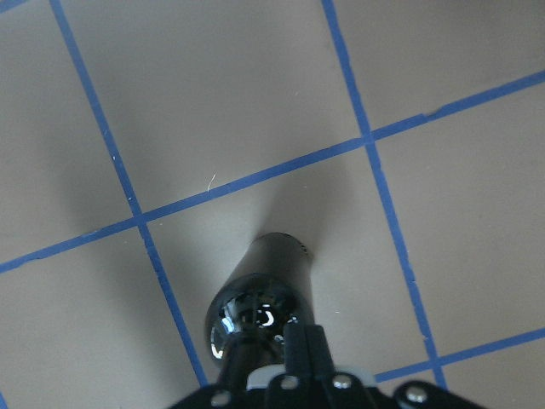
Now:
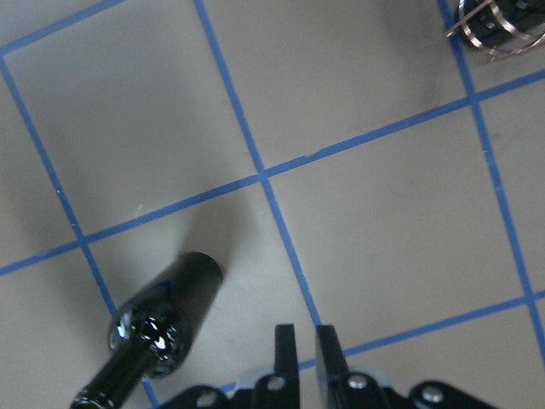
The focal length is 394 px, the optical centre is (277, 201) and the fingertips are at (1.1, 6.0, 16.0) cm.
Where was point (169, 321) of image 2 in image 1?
[287, 308]
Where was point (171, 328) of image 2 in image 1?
[291, 317]
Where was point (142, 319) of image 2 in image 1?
[253, 307]
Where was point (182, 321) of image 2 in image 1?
[303, 308]
